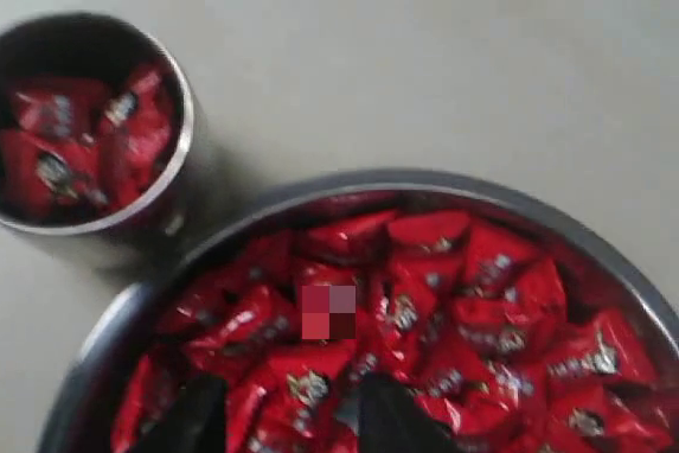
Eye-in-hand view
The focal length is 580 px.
(1) State the distance between the gripper fingertips and the bowl seen at (75, 44). (in cm) No need to be exact.
Solution: roughly 13 centimetres
(2) Report fingertip-to-red candy seen at (601, 350) range. (in cm) No need to be exact.
Solution: roughly 15 centimetres
